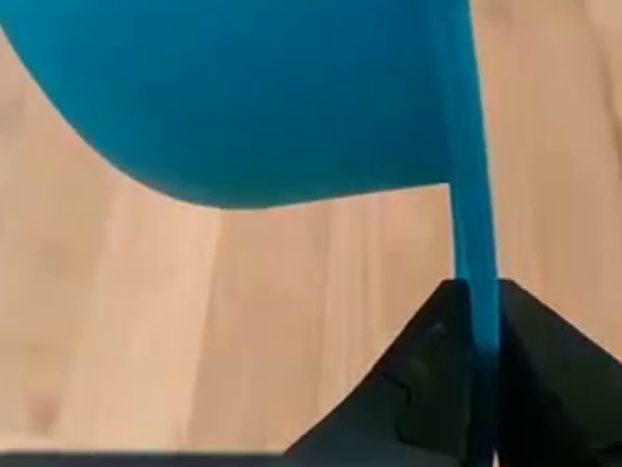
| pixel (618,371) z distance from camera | 7.0 cm |
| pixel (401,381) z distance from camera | 7.1 cm |
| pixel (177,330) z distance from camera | 28.4 cm |
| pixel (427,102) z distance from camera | 8.1 cm |
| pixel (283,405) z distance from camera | 27.0 cm |
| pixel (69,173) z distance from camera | 31.8 cm |
